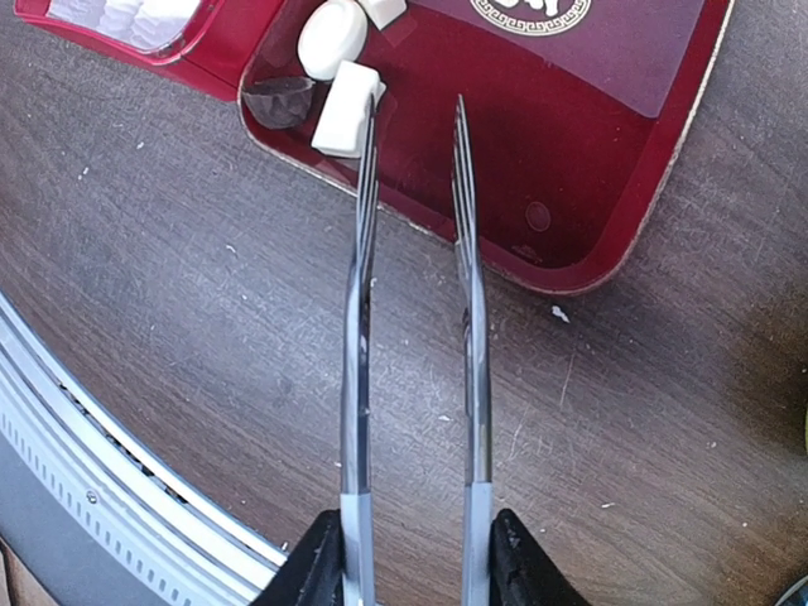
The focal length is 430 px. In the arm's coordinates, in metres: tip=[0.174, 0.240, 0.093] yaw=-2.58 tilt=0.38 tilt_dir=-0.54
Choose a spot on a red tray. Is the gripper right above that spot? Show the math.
Red tray: at (582, 106)
Where the gripper would land: (452, 414)
Offset right in the image ≈ 0.056 m
Offset up in the image ≈ 0.125 m
Image right, in the arm's axes = (cos(yaw), sin(yaw)) = (cos(-2.58), sin(-2.58)) = (-0.846, -0.533)
Image up, in the arm's axes = (-sin(yaw), cos(yaw)) = (0.533, -0.846)
Move = offset right × image right + offset up × image up = 0.056 × (-0.846, -0.533) + 0.125 × (0.533, -0.846) = (0.019, -0.136) m
New position = tip + move = (0.174, 0.240) + (0.019, -0.136) = (0.193, 0.104) m
Distance to move = √(0.019² + (-0.136)²) = 0.137 m
Lined up (within 0.02 m)? 0.137 ≥ 0.02, so no
